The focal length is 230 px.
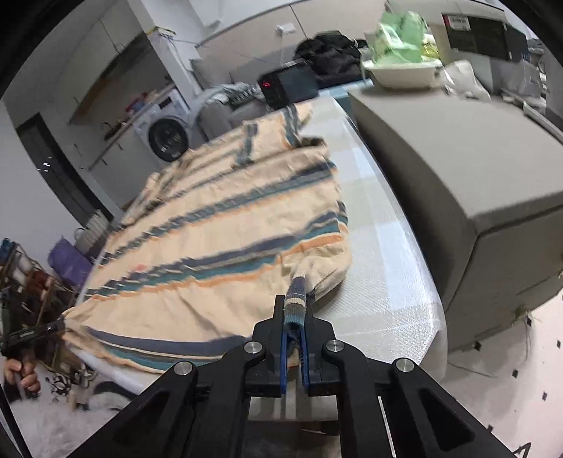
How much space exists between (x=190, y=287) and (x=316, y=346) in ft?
0.59

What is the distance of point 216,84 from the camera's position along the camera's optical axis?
1.78 m

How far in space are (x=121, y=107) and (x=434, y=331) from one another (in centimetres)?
339.3

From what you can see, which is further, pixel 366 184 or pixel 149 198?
pixel 149 198

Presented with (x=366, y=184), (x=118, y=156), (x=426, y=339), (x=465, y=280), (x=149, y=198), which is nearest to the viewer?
(x=426, y=339)

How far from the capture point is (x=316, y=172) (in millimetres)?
288

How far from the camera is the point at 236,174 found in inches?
15.27

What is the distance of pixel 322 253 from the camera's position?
0.18m

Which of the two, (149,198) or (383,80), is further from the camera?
(149,198)

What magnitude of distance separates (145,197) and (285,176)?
51.8cm

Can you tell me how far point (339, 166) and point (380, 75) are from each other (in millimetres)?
181

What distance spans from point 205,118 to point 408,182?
189.3 centimetres

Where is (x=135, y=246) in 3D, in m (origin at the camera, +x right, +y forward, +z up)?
(-0.293, 0.383, -0.029)

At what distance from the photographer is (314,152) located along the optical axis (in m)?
0.32

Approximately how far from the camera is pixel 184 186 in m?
0.48

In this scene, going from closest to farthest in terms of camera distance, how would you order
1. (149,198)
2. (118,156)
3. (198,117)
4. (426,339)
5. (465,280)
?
(426,339) → (465,280) → (149,198) → (198,117) → (118,156)

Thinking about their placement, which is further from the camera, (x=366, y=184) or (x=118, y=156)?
(x=118, y=156)

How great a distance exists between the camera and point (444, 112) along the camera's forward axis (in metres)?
0.19

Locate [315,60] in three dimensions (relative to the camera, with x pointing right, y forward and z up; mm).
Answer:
(198, 1100, 1058)

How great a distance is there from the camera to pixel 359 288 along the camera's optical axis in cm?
15.6

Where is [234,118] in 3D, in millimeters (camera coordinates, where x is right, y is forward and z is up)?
(-393, 1684, 920)

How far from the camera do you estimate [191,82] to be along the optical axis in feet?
5.47
